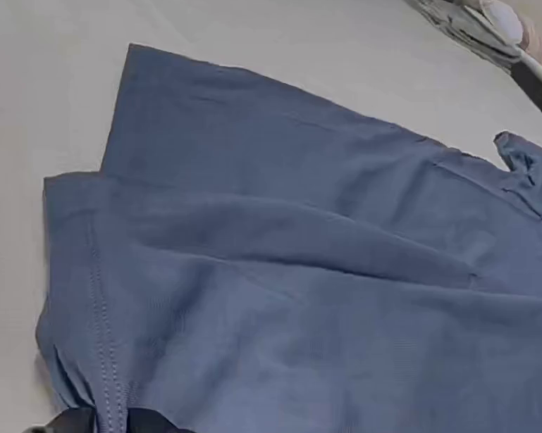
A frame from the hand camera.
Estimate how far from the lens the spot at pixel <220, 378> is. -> It's 155mm away.
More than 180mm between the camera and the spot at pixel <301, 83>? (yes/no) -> Yes
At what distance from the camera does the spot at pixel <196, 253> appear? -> Looks like 191mm.
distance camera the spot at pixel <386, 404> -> Maybe 186mm.
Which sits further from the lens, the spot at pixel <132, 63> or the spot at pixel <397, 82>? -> The spot at pixel <397, 82>.
